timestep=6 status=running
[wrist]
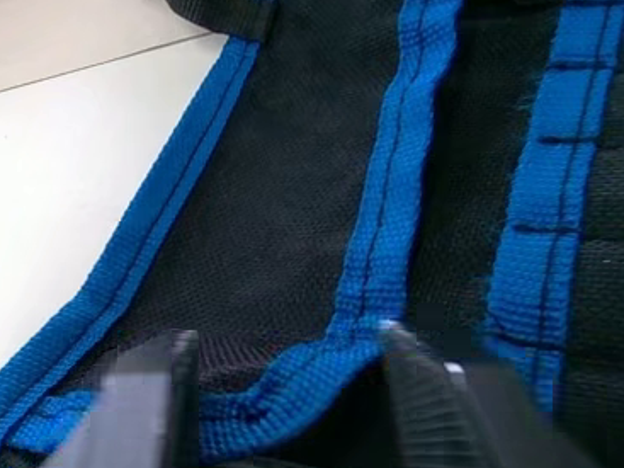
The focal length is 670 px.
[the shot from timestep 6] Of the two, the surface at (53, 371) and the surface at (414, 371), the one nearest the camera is the surface at (414, 371).
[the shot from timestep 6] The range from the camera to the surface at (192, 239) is 14.3cm.
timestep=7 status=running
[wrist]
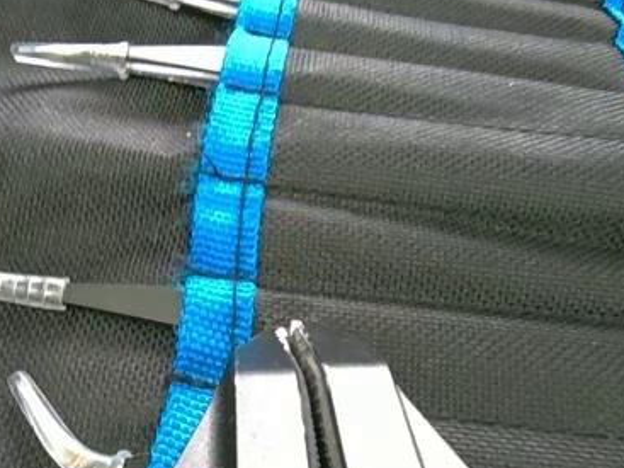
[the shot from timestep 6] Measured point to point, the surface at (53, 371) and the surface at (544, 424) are 9.0cm apart.
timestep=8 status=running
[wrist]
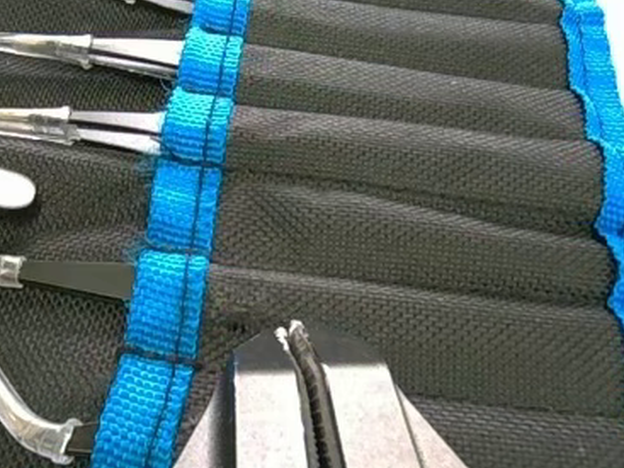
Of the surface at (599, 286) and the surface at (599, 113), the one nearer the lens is the surface at (599, 286).
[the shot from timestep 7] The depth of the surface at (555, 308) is 11.4cm.
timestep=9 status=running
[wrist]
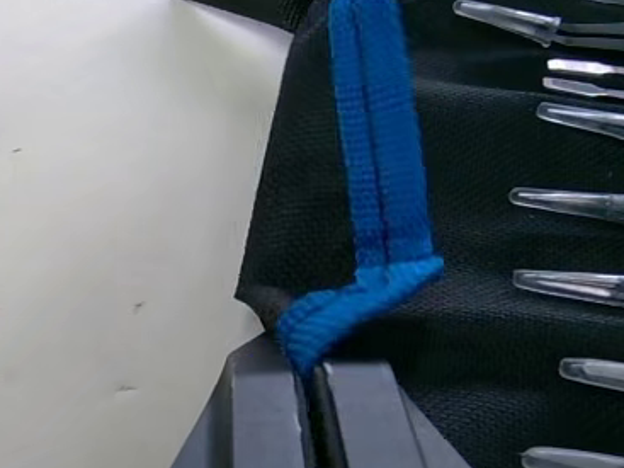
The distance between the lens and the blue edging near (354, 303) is 10.1cm.
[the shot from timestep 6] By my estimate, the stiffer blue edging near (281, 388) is 9.8cm from the camera.
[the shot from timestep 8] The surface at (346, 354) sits 8.2cm from the camera.
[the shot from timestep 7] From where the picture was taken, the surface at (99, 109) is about 13.0cm away.
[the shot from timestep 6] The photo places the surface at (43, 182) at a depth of 18.8cm.
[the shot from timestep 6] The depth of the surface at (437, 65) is 14.3cm.
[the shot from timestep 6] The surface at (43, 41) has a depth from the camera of 24.1cm.
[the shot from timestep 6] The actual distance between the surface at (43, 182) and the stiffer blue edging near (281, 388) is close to 12.2cm.
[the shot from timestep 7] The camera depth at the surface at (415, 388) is 12.1cm.
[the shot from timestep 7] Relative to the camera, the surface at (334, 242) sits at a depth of 11.2cm.
